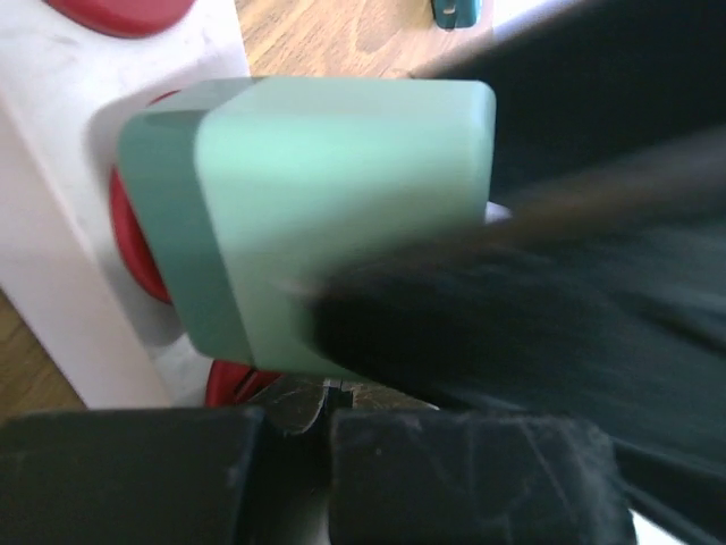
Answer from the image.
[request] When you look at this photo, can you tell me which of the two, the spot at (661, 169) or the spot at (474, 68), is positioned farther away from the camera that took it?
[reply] The spot at (474, 68).
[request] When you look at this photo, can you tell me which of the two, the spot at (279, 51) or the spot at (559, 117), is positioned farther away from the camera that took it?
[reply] The spot at (279, 51).
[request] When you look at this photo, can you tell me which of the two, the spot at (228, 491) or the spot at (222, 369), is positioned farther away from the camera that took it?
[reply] The spot at (222, 369).
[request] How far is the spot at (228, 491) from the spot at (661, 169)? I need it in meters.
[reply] 0.046 m.
